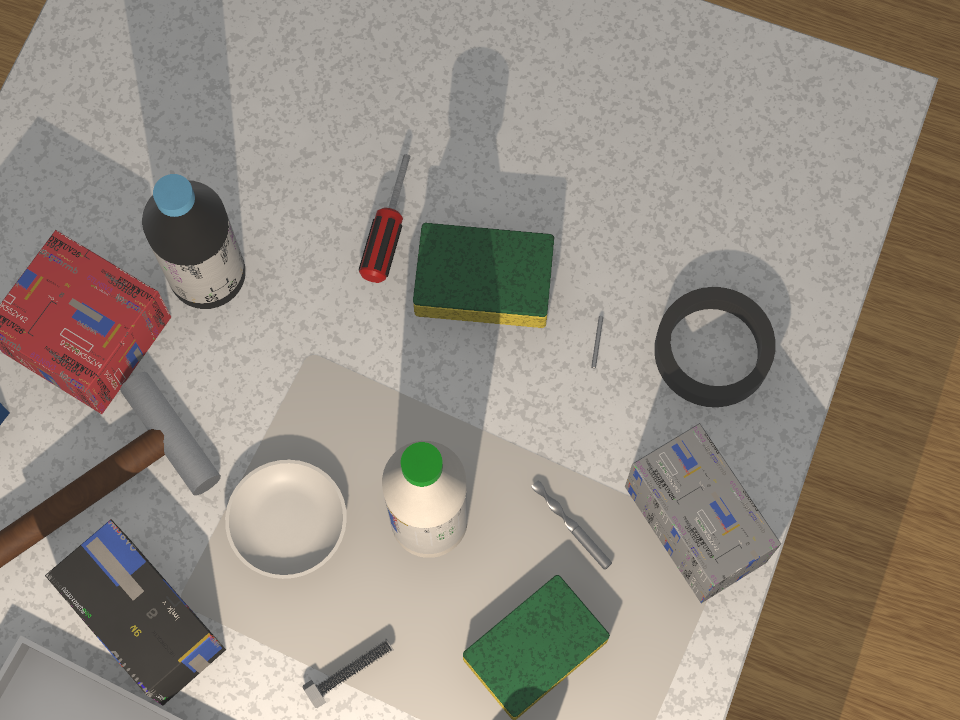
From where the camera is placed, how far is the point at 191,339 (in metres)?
1.470

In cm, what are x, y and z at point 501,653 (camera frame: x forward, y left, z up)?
(135.9, -1.7, -23.0)

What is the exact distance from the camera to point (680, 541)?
1.346 meters

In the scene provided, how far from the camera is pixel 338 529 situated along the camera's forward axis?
140.4 centimetres

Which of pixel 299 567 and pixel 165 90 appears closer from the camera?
pixel 299 567

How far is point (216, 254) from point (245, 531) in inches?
8.91

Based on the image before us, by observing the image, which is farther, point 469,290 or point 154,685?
point 469,290

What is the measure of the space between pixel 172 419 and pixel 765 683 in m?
0.956

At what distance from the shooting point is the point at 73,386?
1396mm

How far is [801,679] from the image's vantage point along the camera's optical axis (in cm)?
208.9

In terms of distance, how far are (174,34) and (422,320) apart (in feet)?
1.161

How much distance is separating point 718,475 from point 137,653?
46.6 centimetres

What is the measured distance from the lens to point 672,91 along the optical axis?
5.053 ft

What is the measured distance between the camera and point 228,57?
1551mm

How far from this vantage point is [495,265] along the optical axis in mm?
1452

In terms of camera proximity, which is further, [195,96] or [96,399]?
[195,96]

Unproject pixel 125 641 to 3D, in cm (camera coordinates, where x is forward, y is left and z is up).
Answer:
(131.6, 26.9, -21.4)
